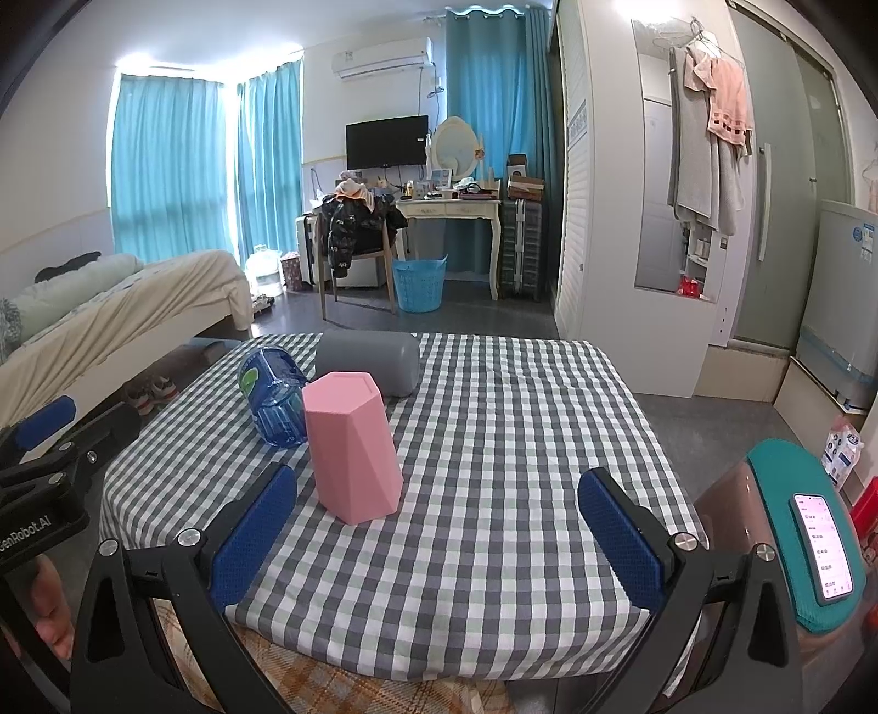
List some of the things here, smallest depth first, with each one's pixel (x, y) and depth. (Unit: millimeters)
- pink vase: [358, 477], 206 mm
- blue plastic bottle: [272, 383], 269 mm
- gray cylinder: [392, 359], 339 mm
- blue wastebasket: [418, 284], 2039 mm
- black monitor: [400, 141], 2303 mm

